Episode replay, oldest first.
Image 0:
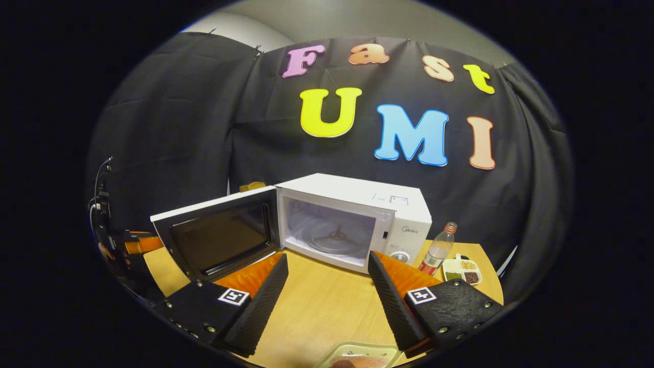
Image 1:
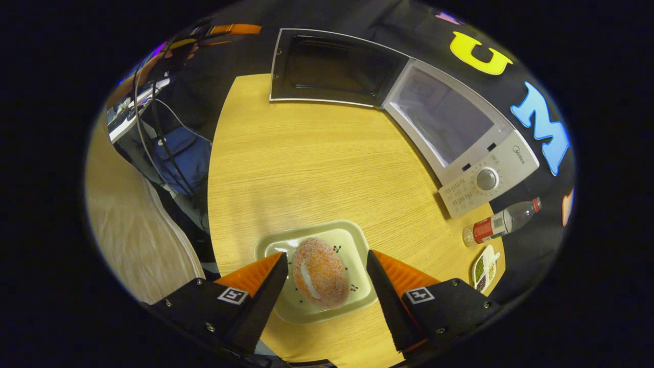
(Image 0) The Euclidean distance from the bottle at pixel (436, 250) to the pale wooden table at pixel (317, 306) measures 334 millimeters.
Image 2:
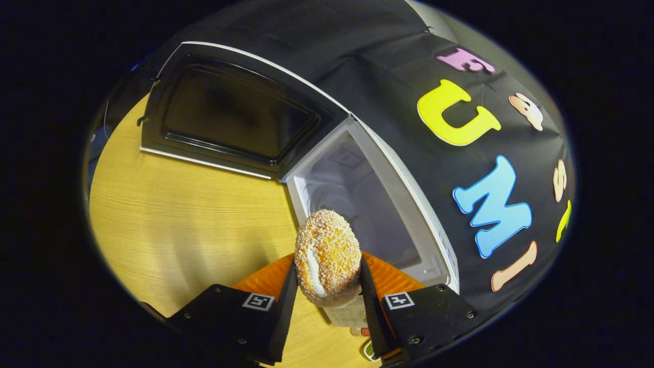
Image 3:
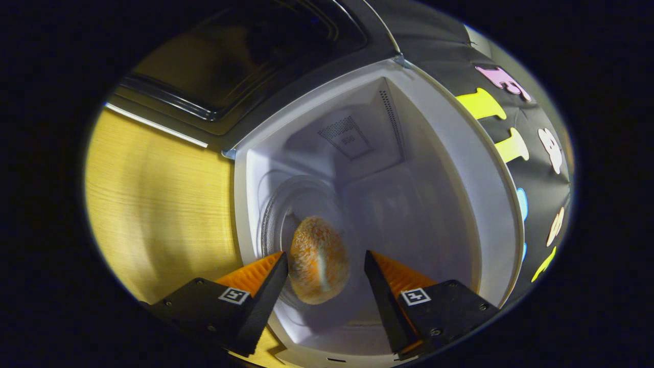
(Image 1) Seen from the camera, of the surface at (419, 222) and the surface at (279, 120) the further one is the surface at (279, 120).
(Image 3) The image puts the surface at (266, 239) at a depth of 154 millimeters.
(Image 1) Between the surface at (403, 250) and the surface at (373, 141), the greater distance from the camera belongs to the surface at (373, 141).
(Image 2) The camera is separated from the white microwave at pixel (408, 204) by 195 millimeters.
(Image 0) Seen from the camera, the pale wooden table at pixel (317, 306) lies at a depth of 270 millimeters.
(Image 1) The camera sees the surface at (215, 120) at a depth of 886 millimeters.
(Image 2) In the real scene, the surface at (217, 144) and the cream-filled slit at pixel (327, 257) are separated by 294 millimeters, point to point.
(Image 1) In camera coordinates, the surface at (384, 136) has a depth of 378 millimeters.
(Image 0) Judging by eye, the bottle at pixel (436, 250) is 330 millimeters from the camera.
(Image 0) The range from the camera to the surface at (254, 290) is 78 millimeters.
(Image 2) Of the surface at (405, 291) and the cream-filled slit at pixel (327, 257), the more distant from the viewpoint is the cream-filled slit at pixel (327, 257).
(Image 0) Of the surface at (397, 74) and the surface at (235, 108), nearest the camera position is the surface at (397, 74).
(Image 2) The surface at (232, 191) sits 281 millimeters from the camera.
